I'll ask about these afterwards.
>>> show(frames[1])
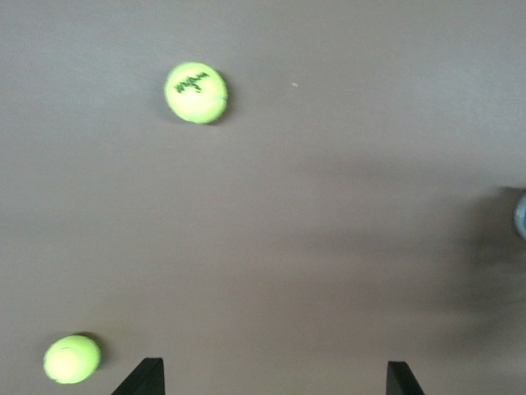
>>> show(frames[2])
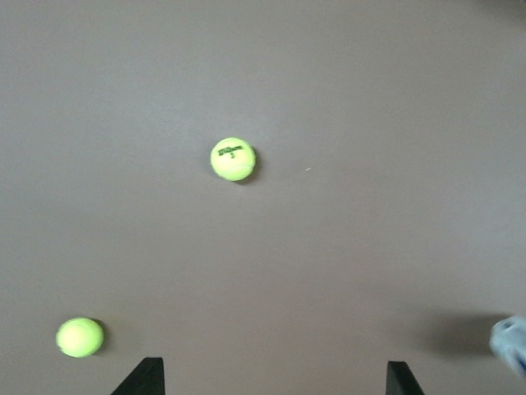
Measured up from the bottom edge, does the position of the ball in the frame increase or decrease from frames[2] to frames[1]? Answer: increase
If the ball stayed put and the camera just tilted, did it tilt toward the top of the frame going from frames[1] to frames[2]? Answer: yes
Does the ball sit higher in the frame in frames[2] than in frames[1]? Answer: no
